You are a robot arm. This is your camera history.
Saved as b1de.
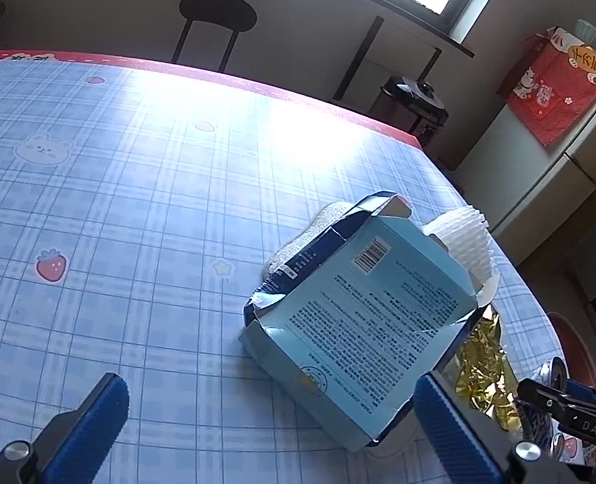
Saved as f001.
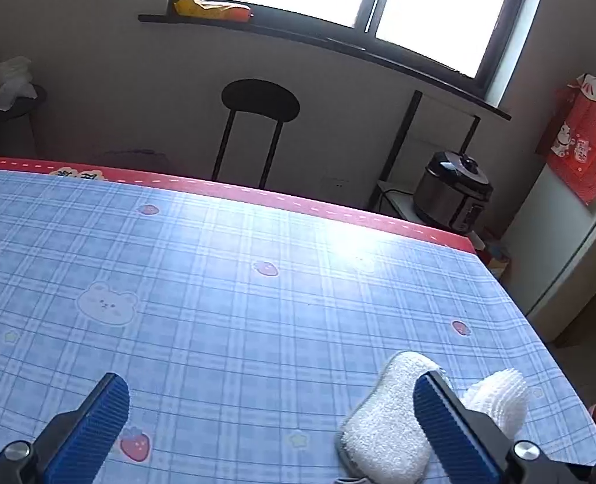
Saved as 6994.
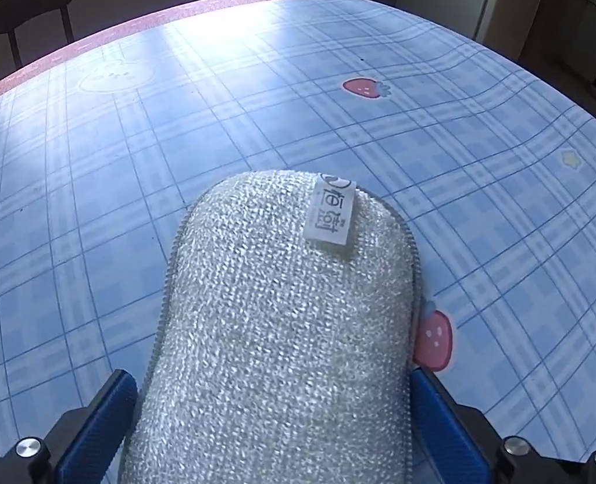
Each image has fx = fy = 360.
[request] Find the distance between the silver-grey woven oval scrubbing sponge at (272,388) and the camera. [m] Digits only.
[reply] 0.088
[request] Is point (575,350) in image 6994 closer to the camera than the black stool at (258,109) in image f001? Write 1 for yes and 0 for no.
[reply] 1
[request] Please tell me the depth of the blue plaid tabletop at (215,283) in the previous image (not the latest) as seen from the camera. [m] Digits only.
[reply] 0.381
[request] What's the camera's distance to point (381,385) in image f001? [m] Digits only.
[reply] 0.315
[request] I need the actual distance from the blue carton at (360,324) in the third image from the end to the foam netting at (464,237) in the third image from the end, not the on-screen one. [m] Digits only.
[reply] 0.128
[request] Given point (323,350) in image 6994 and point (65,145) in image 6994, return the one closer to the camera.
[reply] point (323,350) in image 6994
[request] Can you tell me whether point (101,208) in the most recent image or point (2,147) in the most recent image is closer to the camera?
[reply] point (101,208) in the most recent image
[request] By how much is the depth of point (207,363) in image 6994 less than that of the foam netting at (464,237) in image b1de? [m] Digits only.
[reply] 0.195
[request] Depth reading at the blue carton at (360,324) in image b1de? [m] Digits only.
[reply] 0.239
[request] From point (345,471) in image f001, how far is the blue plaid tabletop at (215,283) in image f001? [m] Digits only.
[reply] 0.236
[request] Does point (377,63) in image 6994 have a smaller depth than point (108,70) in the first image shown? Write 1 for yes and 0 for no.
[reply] 1
